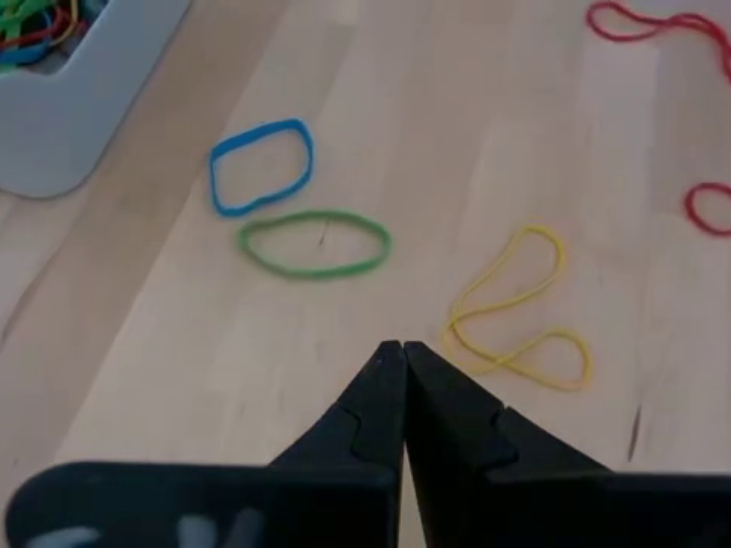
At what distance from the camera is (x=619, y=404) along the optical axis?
227 mm

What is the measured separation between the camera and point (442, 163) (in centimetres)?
27.2

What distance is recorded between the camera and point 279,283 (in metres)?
0.237

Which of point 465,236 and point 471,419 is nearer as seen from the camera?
point 471,419

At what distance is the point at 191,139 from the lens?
0.266 m

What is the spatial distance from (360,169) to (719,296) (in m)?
0.192

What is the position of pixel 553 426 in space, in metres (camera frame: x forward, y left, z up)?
(0.220, -0.083, -0.068)

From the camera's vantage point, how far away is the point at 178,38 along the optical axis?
294 millimetres

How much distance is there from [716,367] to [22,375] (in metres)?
0.319

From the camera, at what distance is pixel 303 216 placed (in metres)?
0.252

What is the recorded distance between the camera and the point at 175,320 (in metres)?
0.226

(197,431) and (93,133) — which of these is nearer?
(197,431)

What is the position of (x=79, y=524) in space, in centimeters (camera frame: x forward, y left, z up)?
(3.5, 2.1, -1.9)

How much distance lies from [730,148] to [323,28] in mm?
249

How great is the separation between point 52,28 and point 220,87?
0.095 meters

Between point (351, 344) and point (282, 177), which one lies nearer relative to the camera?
point (351, 344)

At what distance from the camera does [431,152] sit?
27.4cm

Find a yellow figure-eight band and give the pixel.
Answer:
(512, 302)
